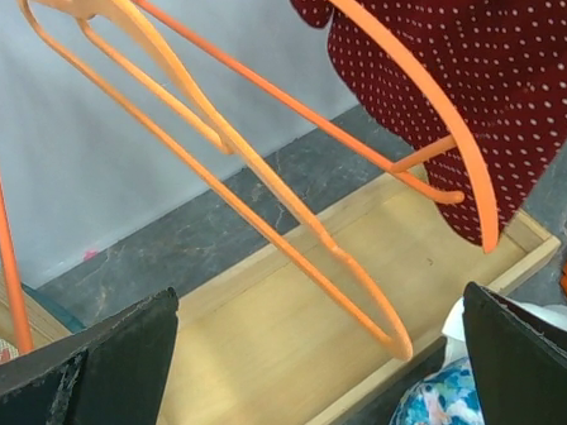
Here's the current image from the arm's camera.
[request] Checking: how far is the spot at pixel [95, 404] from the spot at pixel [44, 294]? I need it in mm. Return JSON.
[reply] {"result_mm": 701}
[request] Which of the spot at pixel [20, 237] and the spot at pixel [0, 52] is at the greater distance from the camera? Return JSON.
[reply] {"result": "spot at pixel [20, 237]"}
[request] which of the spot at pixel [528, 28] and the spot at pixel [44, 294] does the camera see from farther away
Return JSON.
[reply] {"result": "spot at pixel [44, 294]"}
